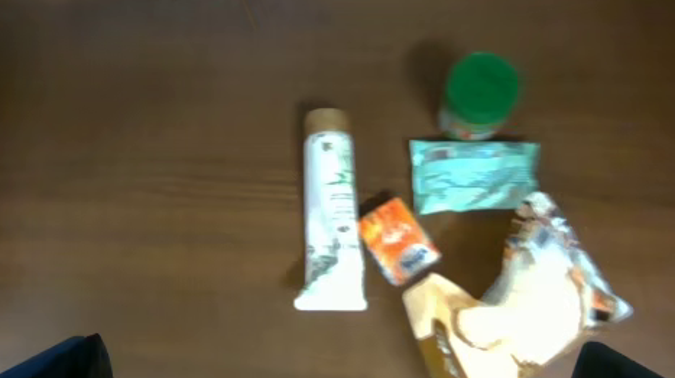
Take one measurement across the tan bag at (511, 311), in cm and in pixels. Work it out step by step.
True size ≈ 19.1 cm
Edges: (429, 375), (586, 254)
Size in the image = √((586 − 429)² + (375 − 254)²) = 198 px
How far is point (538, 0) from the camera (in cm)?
56.0
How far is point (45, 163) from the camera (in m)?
0.57
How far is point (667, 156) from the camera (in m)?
0.49
